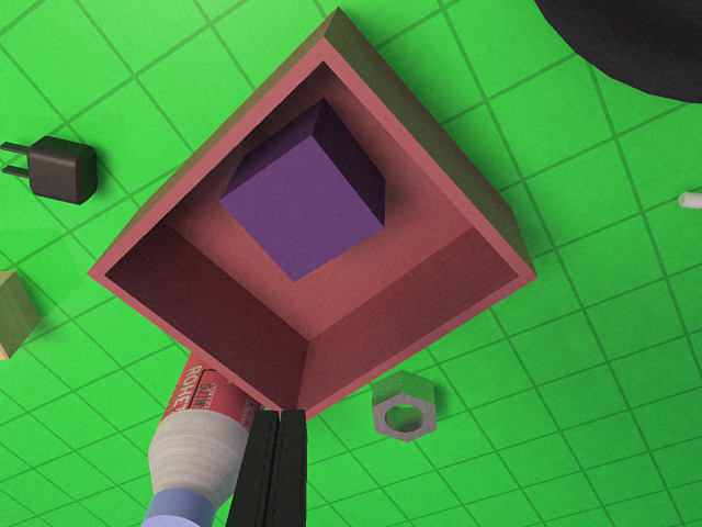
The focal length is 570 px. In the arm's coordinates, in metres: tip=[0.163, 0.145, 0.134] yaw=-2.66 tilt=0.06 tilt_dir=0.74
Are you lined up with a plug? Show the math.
Plug: pixel (57, 169)
Where the gripper would land: (321, 232)
Offset right in the image ≈ -0.129 m
Offset up in the image ≈ 0.014 m
Image right, in the arm's axes = (cos(yaw), sin(yaw)) = (cos(-2.66), sin(-2.66)) = (-0.886, -0.463)
Image up, in the arm's axes = (-sin(yaw), cos(yaw)) = (0.463, -0.886)
Move = offset right × image right + offset up × image up = -0.129 × (-0.886, -0.463) + 0.014 × (0.463, -0.886) = (0.121, 0.047) m
Goal = tip + move = (0.163, 0.145) + (0.121, 0.047) = (0.284, 0.192) m
Length of the move = √(0.121² + 0.047²) = 0.130 m
Lined up (within 0.02 m)? 0.130 ≥ 0.02, so no
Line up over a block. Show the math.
Block: pixel (307, 192)
Where the gripper would land: (321, 232)
Offset right in the image ≈ -0.005 m
Offset up in the image ≈ 0.018 m
Image right, in the arm's axes = (cos(yaw), sin(yaw)) = (cos(-2.66), sin(-2.66)) = (-0.886, -0.463)
Image up, in the arm's axes = (-sin(yaw), cos(yaw)) = (0.463, -0.886)
Move = offset right × image right + offset up × image up = -0.005 × (-0.886, -0.463) + 0.018 × (0.463, -0.886) = (0.013, -0.014) m
Goal = tip + move = (0.163, 0.145) + (0.013, -0.014) = (0.176, 0.131) m
Length of the move = √(0.013² + (-0.014)²) = 0.019 m
Already lined up (within 0.02 m)? 0.019 < 0.02, so yes
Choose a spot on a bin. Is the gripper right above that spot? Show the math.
Bin: pixel (351, 293)
Where the gripper would land: (321, 232)
Offset right in the image ≈ 0.009 m
Offset up in the image ≈ -0.068 m
Image right, in the arm's axes = (cos(yaw), sin(yaw)) = (cos(-2.66), sin(-2.66)) = (-0.886, -0.463)
Image up, in the arm's axes = (-sin(yaw), cos(yaw)) = (0.463, -0.886)
Move = offset right × image right + offset up × image up = 0.009 × (-0.886, -0.463) + (-0.068) × (0.463, -0.886) = (-0.039, 0.056) m
Goal = tip + move = (0.163, 0.145) + (-0.039, 0.056) = (0.124, 0.201) m
Length of the move = √((-0.039)² + 0.056²) = 0.068 m
Lined up (within 0.02 m)? 0.068 ≥ 0.02, so no
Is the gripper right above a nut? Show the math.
Nut: pixel (404, 417)
Where the gripper would land: (321, 232)
Offset right in the image ≈ 0.041 m
Offset up in the image ≈ -0.163 m
Image right, in the arm's axes = (cos(yaw), sin(yaw)) = (cos(-2.66), sin(-2.66)) = (-0.886, -0.463)
Image up, in the arm's axes = (-sin(yaw), cos(yaw)) = (0.463, -0.886)
Move = offset right × image right + offset up × image up = 0.041 × (-0.886, -0.463) + (-0.163) × (0.463, -0.886) = (-0.112, 0.125) m
Goal = tip + move = (0.163, 0.145) + (-0.112, 0.125) = (0.051, 0.270) m
Length of the move = √((-0.112)² + 0.125²) = 0.168 m
Lined up (within 0.02 m)? 0.168 ≥ 0.02, so no
